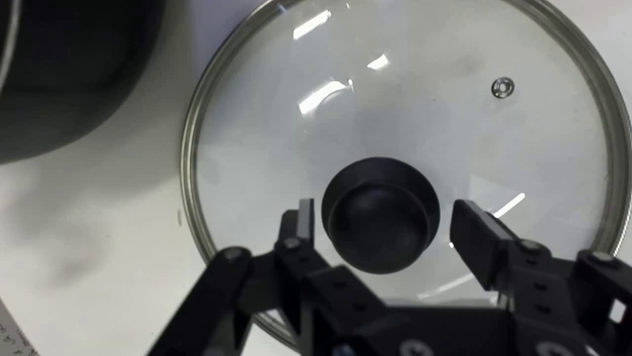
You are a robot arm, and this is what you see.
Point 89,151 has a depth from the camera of 9.9 inches.
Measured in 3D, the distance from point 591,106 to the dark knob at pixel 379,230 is 5.1 inches.
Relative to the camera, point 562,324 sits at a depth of 3.2 inches.
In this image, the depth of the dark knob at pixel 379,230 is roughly 6.6 inches.
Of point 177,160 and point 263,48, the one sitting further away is point 177,160.
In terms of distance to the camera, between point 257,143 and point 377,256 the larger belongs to point 257,143.
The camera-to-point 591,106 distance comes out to 7.4 inches.
